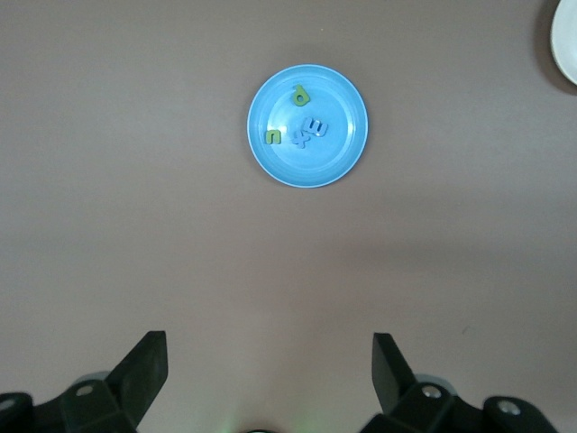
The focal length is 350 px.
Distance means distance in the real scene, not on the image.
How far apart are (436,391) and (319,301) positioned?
1.870ft

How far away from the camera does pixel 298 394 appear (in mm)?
703

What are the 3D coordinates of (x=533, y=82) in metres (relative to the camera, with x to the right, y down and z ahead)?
(0.405, -0.231, 0.579)

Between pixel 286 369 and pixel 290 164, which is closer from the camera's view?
pixel 290 164

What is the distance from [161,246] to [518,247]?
0.658 metres

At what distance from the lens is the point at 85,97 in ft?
1.989

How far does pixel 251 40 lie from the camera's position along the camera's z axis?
22.87 inches

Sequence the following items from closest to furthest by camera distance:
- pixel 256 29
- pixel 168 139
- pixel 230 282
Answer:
pixel 256 29 → pixel 168 139 → pixel 230 282

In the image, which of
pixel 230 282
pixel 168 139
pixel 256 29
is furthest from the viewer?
pixel 230 282

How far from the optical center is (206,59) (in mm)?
589

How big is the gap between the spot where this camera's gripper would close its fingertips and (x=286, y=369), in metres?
0.578

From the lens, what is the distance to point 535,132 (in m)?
0.594

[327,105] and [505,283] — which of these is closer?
[327,105]

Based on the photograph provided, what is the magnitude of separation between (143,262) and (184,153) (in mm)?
222

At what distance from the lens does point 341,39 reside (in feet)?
1.891

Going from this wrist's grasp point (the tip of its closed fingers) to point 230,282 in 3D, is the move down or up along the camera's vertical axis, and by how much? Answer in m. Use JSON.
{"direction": "down", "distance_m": 0.056}

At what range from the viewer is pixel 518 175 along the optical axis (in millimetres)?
608

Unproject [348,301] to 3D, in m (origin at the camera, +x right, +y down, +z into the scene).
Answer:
(0.108, 0.154, 0.662)

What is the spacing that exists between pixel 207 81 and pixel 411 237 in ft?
1.483

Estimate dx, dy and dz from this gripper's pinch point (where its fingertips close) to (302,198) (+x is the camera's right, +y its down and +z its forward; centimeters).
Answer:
(3.0, -10.2, 46.3)

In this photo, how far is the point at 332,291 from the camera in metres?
0.659

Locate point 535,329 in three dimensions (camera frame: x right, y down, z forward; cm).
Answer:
(46.5, 20.9, 66.1)

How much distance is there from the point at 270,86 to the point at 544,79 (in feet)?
1.496

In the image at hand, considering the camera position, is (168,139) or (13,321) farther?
(13,321)

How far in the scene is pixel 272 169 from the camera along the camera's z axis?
60.2 cm

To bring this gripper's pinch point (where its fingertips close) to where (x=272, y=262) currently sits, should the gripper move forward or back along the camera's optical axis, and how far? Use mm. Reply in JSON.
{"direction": "forward", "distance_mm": 487}

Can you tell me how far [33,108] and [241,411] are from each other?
0.696m
